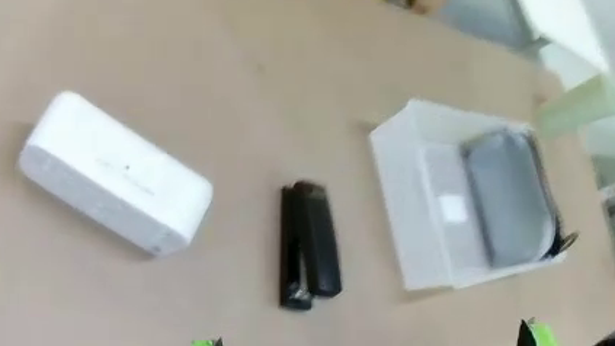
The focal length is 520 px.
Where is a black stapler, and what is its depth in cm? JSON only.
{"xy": [308, 243], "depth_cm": 46.6}
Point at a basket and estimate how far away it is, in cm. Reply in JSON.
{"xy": [391, 185], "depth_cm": 60.0}
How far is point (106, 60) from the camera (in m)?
0.42
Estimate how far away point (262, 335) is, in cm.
45.3
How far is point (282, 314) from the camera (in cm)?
47.4
